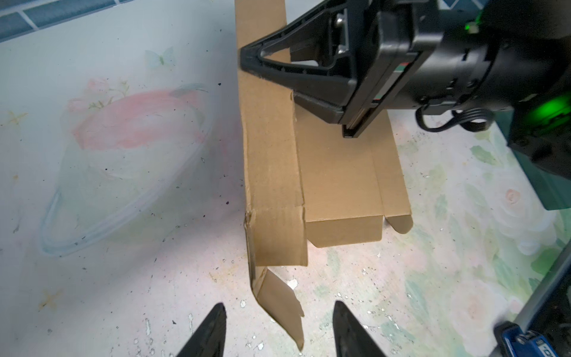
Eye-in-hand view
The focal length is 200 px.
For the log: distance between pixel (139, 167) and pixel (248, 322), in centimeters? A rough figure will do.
approximately 24 cm
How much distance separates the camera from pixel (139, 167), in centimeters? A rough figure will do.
approximately 27 cm
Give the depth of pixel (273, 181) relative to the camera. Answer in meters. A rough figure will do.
approximately 0.13 m
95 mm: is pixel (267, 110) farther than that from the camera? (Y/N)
Y
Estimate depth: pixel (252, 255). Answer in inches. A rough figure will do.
approximately 5 in
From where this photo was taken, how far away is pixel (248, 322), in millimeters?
approximately 243 mm
